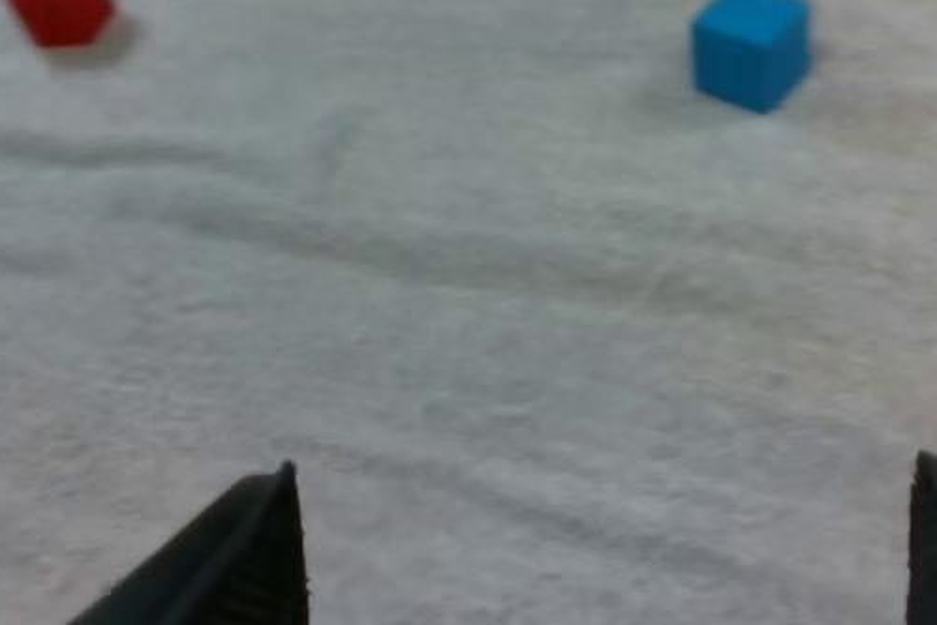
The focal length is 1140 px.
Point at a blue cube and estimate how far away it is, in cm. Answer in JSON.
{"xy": [750, 40], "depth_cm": 49.5}
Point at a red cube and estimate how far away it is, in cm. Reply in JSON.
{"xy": [62, 2], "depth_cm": 63.8}
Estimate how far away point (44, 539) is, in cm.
41.8
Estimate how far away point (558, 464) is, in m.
0.403
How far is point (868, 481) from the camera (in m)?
0.379
